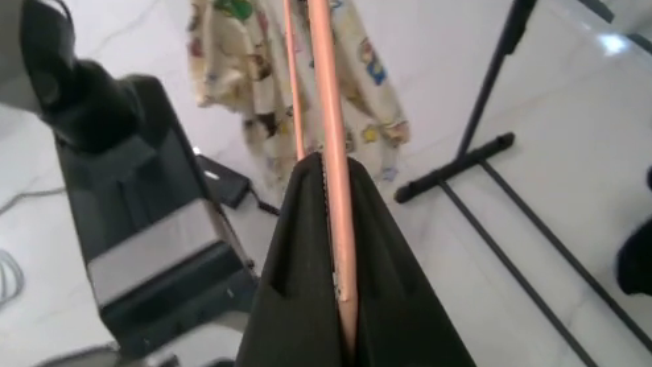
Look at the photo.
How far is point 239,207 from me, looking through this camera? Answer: 1.258 m
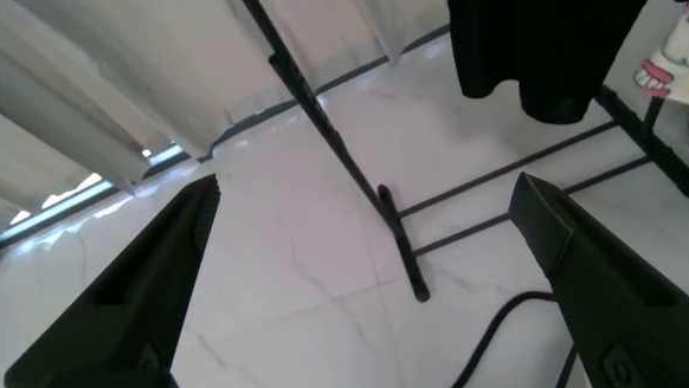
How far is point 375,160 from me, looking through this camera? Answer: 1.381 m
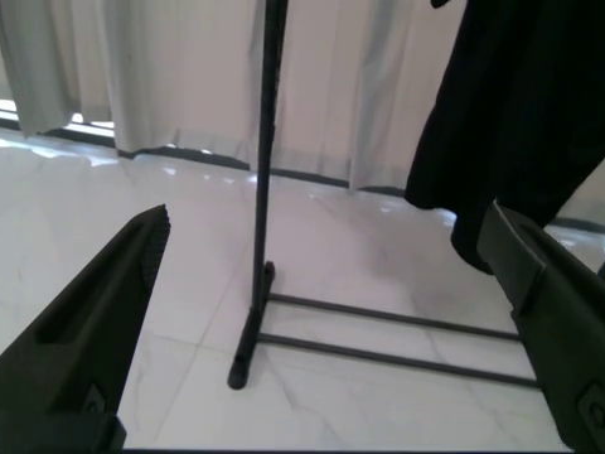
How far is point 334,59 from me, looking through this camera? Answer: 1.457 m
